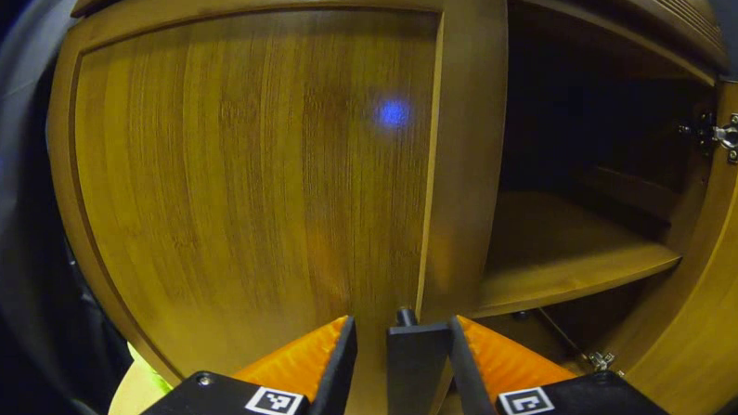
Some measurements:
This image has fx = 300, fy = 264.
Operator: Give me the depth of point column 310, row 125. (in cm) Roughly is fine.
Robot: About 13 cm.
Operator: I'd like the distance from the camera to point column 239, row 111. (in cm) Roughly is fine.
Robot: Roughly 12 cm from the viewpoint.
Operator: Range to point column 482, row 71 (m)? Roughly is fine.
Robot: Maybe 0.12 m.
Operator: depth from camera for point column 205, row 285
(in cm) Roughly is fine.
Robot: I'd say 16 cm.
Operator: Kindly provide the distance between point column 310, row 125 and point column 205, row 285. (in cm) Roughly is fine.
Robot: About 13 cm apart.
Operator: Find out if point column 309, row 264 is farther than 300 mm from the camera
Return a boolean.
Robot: False
